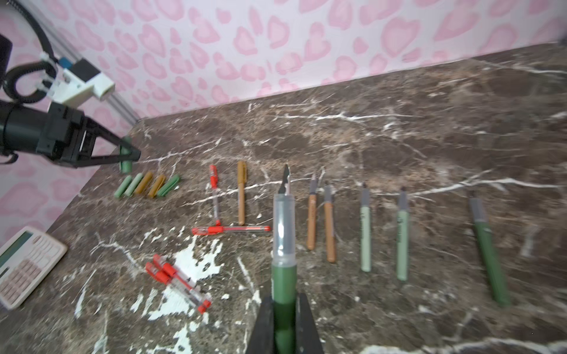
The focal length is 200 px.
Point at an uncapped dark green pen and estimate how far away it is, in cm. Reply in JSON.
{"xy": [283, 275], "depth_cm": 8.5}
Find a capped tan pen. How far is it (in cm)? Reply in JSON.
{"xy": [241, 193], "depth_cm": 37.1}
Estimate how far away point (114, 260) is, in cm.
38.5
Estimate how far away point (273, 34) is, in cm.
47.9
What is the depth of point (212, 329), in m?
0.264
